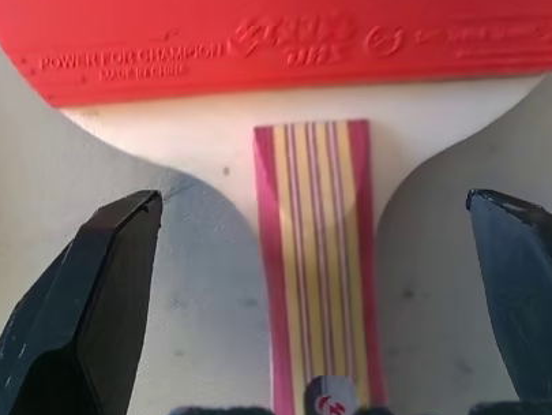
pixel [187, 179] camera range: 12.2cm.
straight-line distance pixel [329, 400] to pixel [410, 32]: 7.4cm.
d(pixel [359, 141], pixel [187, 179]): 4.1cm.
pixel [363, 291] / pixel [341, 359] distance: 1.5cm.
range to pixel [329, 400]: 11.0cm.
